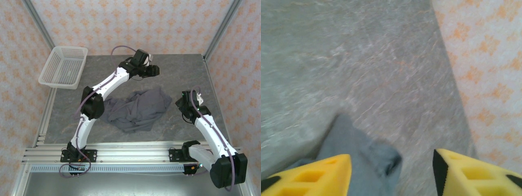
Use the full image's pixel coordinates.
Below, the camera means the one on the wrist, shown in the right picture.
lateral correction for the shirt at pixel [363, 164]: left
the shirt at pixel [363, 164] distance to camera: 10.7 inches
